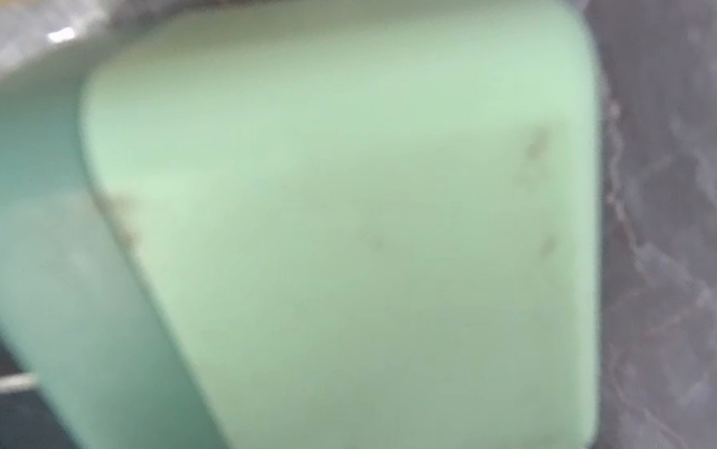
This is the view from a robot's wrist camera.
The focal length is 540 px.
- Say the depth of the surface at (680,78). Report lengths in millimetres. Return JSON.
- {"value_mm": 56}
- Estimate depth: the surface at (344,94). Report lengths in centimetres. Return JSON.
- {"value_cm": 3.5}
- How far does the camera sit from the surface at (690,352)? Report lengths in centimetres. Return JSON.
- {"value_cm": 7.4}
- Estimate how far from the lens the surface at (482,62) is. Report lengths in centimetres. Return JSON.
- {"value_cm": 3.4}
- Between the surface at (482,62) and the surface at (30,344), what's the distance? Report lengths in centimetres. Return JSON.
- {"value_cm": 3.8}
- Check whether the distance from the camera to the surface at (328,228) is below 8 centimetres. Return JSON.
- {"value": true}
